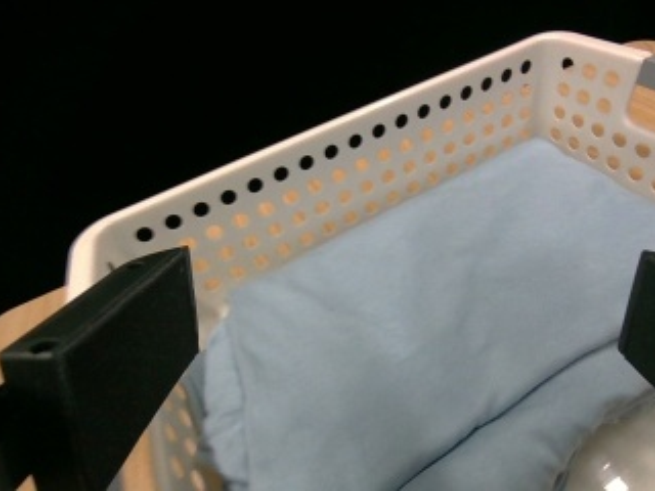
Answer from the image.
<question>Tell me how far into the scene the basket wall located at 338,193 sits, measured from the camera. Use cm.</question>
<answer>Somewhere near 26.3 centimeters.</answer>
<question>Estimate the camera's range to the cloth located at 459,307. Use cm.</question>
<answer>I'd estimate 18.1 centimeters.</answer>
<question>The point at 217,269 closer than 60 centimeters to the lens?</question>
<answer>yes</answer>
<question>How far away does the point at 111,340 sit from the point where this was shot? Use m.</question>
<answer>Somewhere near 0.066 meters.</answer>
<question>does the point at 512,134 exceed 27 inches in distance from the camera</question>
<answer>no</answer>
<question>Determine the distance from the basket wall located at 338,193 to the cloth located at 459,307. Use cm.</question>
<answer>Approximately 11.0 centimeters.</answer>
